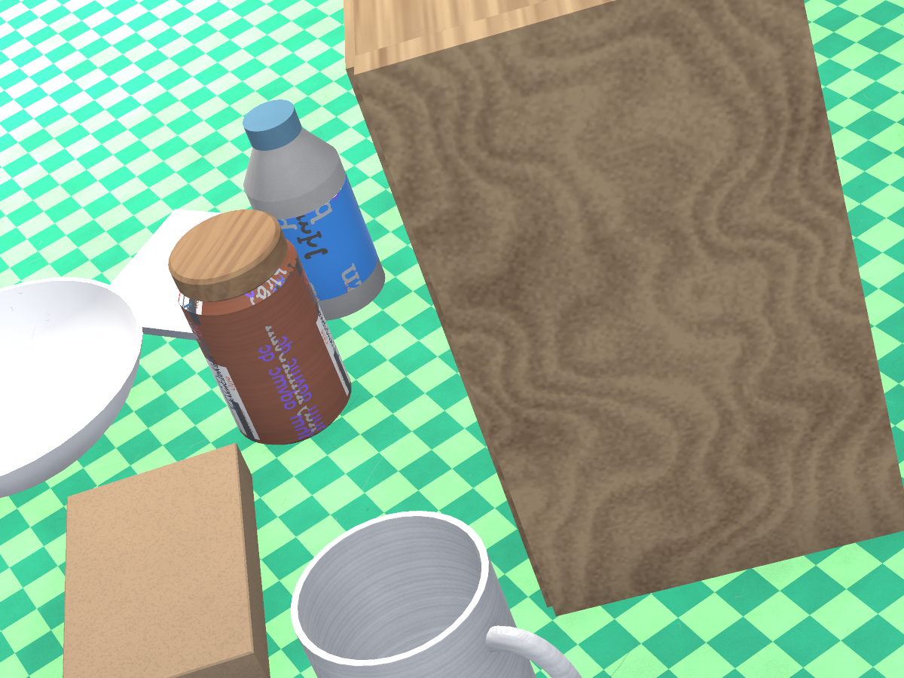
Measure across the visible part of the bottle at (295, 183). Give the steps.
True span ≈ 13.2 cm
Edges: (262, 104), (351, 313)
Span in pixels = √((351 - 262)² + (313 - 104)²) = 227 px
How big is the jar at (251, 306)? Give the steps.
True span ≈ 12.8 cm
Edges: (209, 218), (313, 435)
Span in pixels = √((313 - 209)² + (435 - 218)²) = 241 px
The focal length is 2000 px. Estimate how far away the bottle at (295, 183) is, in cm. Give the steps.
Distance from the camera = focal length × true span / span in pixels = 2000 × 13.2 / 227 = 116.3 cm
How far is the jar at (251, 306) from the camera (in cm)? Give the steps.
Distance from the camera = focal length × true span / span in pixels = 2000 × 12.8 / 241 = 106.2 cm
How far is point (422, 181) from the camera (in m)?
0.77
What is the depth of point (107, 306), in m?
1.16
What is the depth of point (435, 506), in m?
1.00
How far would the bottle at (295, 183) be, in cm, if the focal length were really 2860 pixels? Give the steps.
Distance from the camera = focal length × true span / span in pixels = 2860 × 13.2 / 227 = 166.3 cm
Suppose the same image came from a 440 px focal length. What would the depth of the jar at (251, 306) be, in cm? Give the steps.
Distance from the camera = focal length × true span / span in pixels = 440 × 12.8 / 241 = 23.4 cm
